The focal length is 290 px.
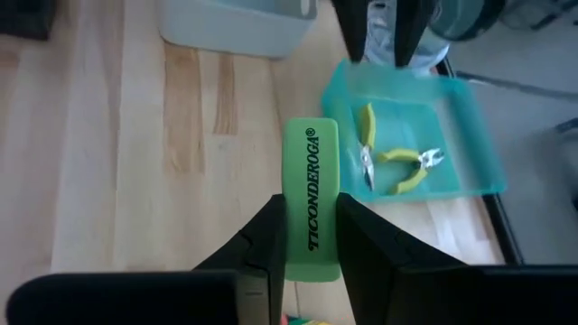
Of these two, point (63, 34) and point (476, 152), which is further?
point (476, 152)

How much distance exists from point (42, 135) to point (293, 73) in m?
0.30

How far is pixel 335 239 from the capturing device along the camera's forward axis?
0.10m

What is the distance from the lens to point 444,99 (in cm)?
50.3

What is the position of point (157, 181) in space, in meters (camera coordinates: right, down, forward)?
(-0.135, 0.021, 0.306)

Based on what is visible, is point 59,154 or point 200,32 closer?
point 59,154

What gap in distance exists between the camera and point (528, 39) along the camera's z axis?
9.242 ft

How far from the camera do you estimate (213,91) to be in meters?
0.37

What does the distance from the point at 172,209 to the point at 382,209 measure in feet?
0.88

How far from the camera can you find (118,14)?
35.6 centimetres

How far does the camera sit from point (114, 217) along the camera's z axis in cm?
28.0

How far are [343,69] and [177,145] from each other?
0.23 meters

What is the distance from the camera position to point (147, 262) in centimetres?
27.7

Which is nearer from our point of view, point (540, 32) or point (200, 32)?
point (200, 32)

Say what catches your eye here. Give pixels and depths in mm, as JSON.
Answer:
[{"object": "teal tray", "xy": [470, 135], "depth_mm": 471}, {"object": "green block", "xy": [311, 212], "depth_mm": 102}]

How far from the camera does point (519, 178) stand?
199.0cm

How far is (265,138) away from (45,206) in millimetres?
231

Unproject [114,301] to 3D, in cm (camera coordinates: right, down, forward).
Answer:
(-2.2, 1.8, 3.7)
